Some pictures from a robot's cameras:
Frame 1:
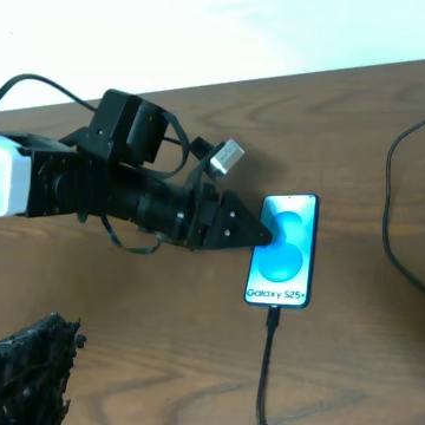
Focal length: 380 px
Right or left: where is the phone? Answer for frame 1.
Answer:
right
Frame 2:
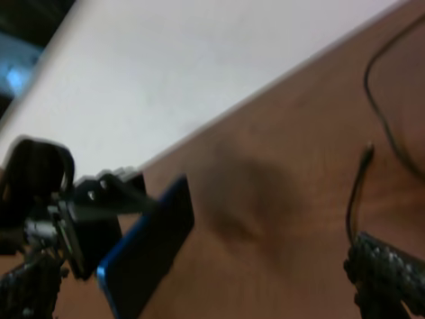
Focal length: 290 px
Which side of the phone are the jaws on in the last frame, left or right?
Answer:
right
